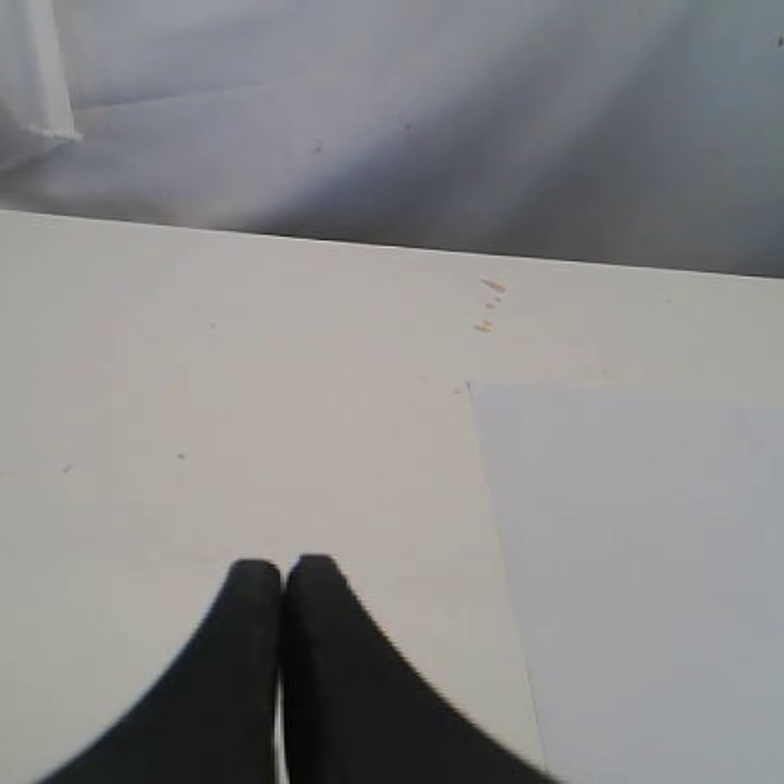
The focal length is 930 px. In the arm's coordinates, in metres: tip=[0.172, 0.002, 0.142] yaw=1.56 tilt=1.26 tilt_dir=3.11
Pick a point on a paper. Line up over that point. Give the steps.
Paper: at (697, 606)
Spot straight below the gripper: below the picture
Error right in the picture ≈ 0.192 m
Error up in the picture ≈ 0.190 m
Picture right, in the arm's axes = (cos(yaw), sin(yaw)) = (cos(1.56), sin(1.56)) = (0.011, 1.000)
Picture up, in the arm's axes = (-sin(yaw), cos(yaw)) = (-1.000, 0.011)
Move = error right × picture right + error up × picture up = 0.192 × (0.011, 1.000) + 0.190 × (-1.000, 0.011) = (-0.188, 0.194) m
Goal = tip + move = (0.172, 0.002) + (-0.188, 0.194) = (-0.016, 0.196) m
Length of the move = √((-0.188)² + 0.194²) = 0.270 m
Lined up before moving (within 0.02 m)? 0.270 ≥ 0.02, so no
